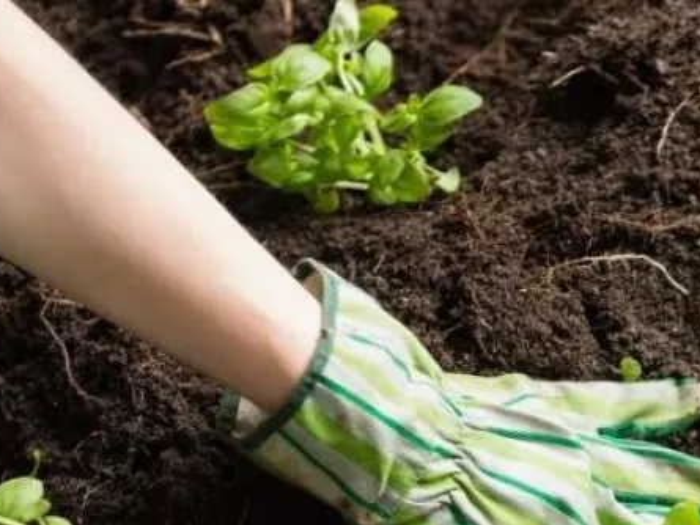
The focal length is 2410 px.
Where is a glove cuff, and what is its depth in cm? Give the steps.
Position in the image: (353, 412)
Edges: (343, 513), (362, 293)
Apparent span = sqrt((362 - 343)^2 + (513 - 293)^2) = 221 px
Physical span ≈ 9.3 cm
Depth = focal length * physical span / apparent span = 2410 * 9.3 / 221 = 101.4 cm
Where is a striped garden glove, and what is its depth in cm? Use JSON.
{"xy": [486, 466], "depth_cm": 104.6}
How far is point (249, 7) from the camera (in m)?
1.23
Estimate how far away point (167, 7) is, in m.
1.24
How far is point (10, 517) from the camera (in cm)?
98.1
